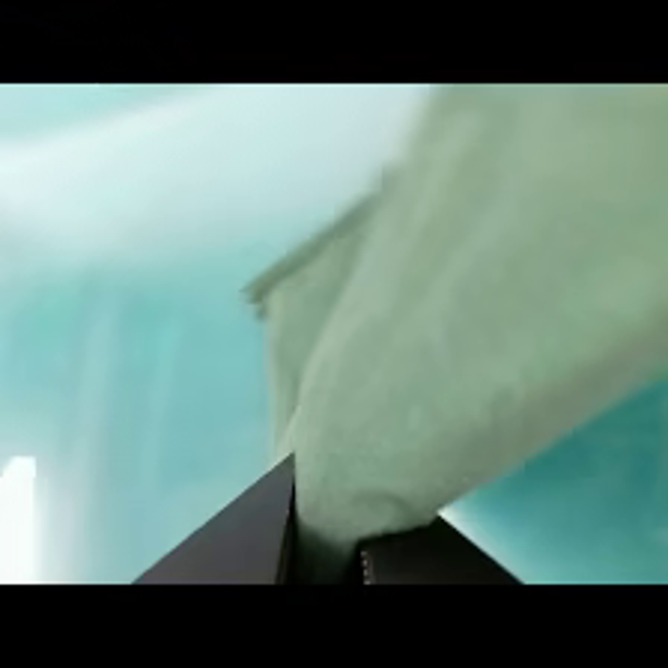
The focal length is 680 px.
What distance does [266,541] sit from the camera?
120 mm

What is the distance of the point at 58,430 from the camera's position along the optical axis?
1.630 feet

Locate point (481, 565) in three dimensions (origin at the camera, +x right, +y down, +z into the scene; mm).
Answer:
(31, 31, 111)

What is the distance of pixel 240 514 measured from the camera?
0.129 metres

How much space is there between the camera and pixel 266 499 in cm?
13.7

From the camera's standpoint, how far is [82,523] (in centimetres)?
46.6

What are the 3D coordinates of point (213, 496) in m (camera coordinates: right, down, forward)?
(-0.047, 0.077, 0.418)

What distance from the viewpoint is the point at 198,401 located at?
437 mm

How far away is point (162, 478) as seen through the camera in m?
0.436

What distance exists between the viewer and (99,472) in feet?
1.524

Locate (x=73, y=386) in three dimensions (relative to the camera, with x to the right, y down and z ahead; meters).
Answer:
(-0.159, 0.011, 0.500)

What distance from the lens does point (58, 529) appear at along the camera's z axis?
1.559ft
